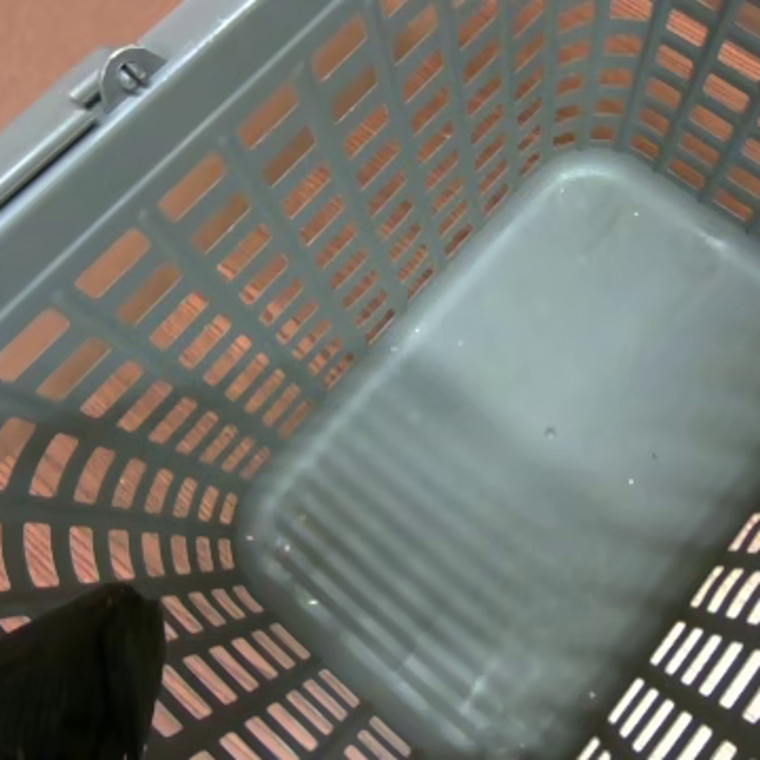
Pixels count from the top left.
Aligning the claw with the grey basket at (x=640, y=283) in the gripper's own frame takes 90 mm right and 47 mm down.
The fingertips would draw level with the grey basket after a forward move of 297 mm.
